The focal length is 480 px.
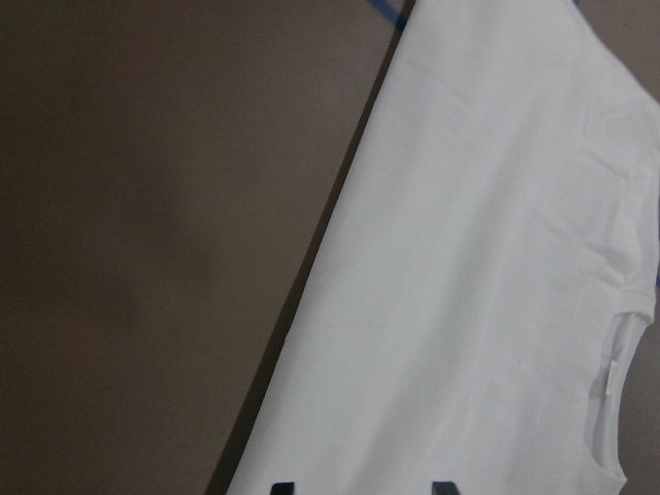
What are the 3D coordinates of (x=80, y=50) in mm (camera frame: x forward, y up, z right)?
(207, 87, -108)

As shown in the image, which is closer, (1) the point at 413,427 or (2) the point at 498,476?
(1) the point at 413,427

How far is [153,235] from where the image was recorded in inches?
8.82

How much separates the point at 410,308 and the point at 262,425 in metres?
0.12

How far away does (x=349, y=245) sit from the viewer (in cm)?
28.6

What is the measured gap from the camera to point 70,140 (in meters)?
0.20

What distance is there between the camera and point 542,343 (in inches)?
15.42

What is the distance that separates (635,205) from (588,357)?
163 millimetres

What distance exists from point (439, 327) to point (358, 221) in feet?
0.33

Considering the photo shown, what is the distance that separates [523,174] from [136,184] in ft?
0.94

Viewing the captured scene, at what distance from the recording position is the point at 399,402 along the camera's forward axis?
0.31 meters

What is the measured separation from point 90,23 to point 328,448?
247 mm

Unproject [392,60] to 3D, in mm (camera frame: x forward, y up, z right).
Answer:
(302, 120, 39)

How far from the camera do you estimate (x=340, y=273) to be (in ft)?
0.93

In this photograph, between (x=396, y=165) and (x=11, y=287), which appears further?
(x=396, y=165)

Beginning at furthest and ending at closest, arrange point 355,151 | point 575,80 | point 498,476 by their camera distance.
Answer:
point 575,80, point 498,476, point 355,151

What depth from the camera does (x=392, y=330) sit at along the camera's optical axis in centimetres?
30.5

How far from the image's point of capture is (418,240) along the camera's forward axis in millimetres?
316

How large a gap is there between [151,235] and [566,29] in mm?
390

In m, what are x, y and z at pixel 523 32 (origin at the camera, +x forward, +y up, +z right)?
(0.378, 0.172, 0.152)

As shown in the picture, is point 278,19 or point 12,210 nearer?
point 12,210

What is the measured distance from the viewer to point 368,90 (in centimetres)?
29.3

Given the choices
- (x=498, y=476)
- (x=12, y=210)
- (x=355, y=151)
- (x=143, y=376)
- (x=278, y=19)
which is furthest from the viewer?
(x=498, y=476)
